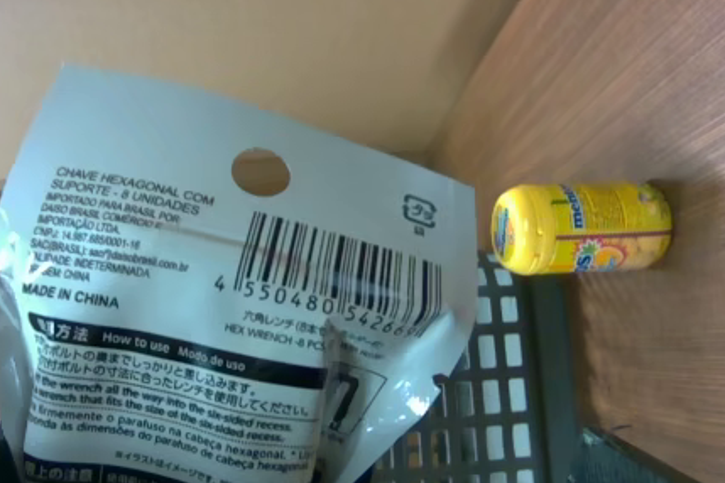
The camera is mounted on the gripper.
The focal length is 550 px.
### distance left right from fingers to the can near column 588, row 227?
0.164 meters to the right

### What's the spacing between the jaw tips and the packet near column 228, row 325?
0.032 meters

### How far does the camera sit from the can near column 588, row 227?
0.321 meters

